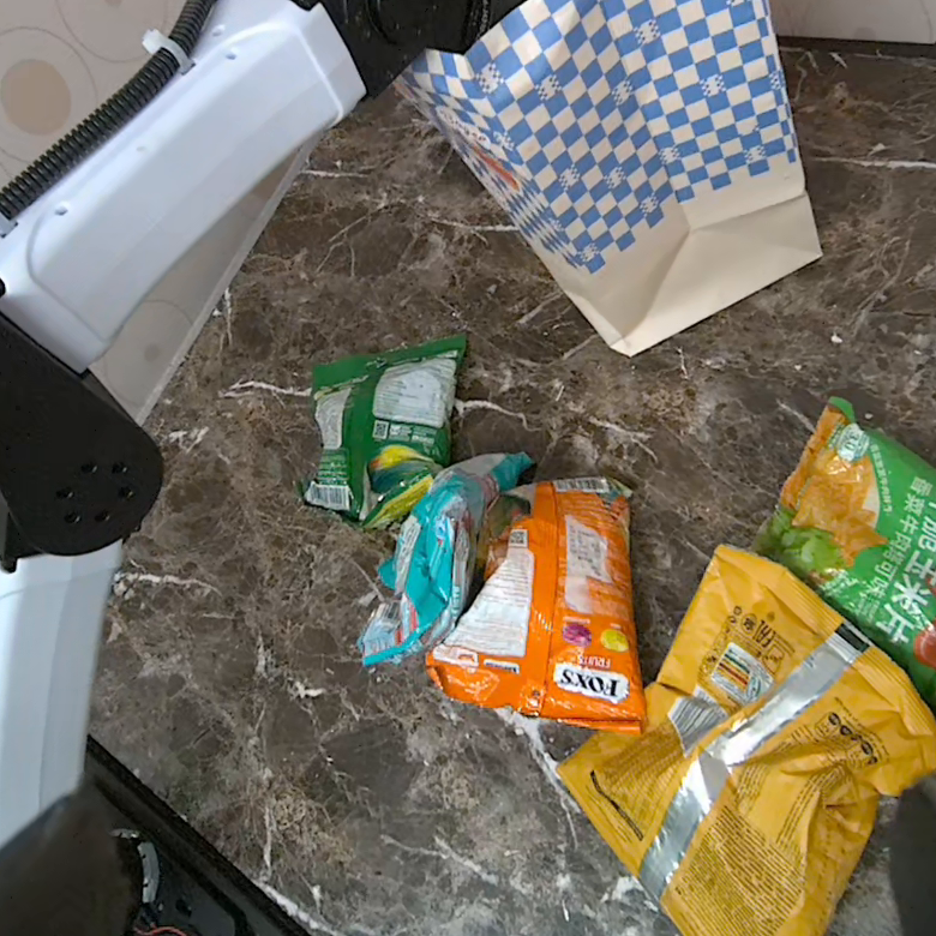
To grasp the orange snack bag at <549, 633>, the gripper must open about four inches.
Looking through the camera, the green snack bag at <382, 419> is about twenty-four inches away.
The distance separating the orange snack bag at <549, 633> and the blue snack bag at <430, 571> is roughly three inches.
